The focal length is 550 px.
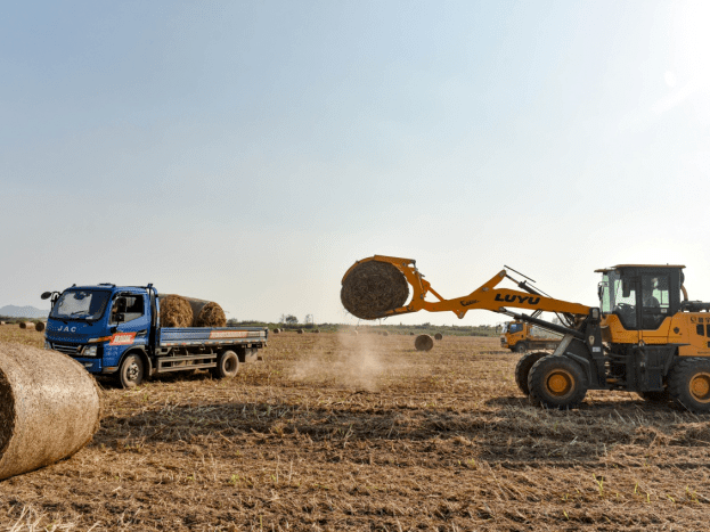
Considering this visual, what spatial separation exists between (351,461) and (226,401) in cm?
493

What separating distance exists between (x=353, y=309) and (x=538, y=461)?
5.71 meters

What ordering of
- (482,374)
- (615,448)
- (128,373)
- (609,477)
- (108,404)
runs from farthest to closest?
(482,374) > (128,373) > (108,404) > (615,448) > (609,477)

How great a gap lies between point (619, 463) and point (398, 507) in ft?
12.0

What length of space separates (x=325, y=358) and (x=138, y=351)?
1036 centimetres

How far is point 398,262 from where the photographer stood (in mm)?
12267

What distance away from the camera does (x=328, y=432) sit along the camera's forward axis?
8.89m

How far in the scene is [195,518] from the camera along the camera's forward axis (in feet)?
16.9

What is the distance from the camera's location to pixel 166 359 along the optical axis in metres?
14.5

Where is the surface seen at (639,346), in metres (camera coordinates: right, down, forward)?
(6.20, 1.77, 12.07)

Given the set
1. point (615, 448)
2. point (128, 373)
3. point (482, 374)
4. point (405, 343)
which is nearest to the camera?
point (615, 448)

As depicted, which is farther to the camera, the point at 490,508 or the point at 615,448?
the point at 615,448

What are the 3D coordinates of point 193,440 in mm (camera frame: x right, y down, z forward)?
(-2442, 2634, 8250)

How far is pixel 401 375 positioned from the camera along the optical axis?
17.4 meters

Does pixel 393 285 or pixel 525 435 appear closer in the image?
pixel 525 435

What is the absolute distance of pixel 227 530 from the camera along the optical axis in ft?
16.3

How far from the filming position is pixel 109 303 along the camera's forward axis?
43.2ft

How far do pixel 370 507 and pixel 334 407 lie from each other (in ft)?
18.0

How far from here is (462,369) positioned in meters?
19.8

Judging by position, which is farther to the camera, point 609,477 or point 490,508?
point 609,477

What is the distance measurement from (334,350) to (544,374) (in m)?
17.9

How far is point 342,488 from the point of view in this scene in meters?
6.13

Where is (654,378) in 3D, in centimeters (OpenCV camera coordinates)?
(643, 243, 1191)
